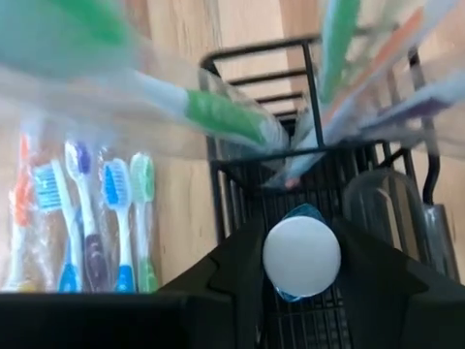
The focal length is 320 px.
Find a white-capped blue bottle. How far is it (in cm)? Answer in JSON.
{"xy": [302, 256], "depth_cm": 8.4}
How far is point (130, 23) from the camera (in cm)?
23.2
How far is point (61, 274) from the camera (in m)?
0.196
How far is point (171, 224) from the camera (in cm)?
20.5
